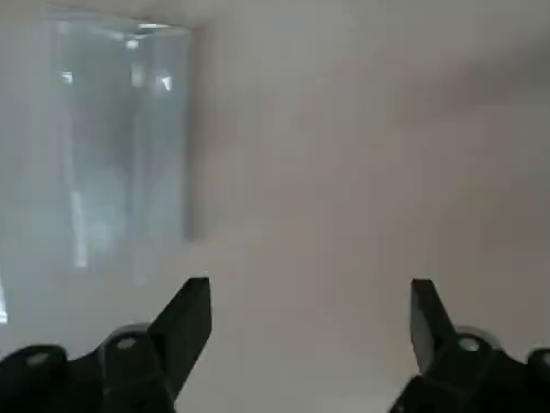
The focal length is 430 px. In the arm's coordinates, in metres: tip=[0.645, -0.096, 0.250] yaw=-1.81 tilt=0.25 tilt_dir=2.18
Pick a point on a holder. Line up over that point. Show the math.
Holder: at (122, 148)
Where the gripper would land: (376, 123)
Error right in the picture ≈ -0.261 m
Error up in the picture ≈ -0.033 m
Picture right, in the arm's axes = (cos(yaw), sin(yaw)) = (cos(-1.81), sin(-1.81)) = (-0.237, -0.972)
Picture up, in the arm's axes = (-sin(yaw), cos(yaw)) = (0.972, -0.237)
Move = error right · picture right + error up · picture up = -0.261 · (-0.237, -0.972) + (-0.033) · (0.972, -0.237) = (0.030, 0.262) m
New position = tip + move = (0.645, -0.096) + (0.030, 0.262) = (0.675, 0.166) m
Distance to move = √(0.030² + 0.262²) = 0.264 m
Lined up to begin with (within 0.02 m)? 0.264 ≥ 0.02, so no
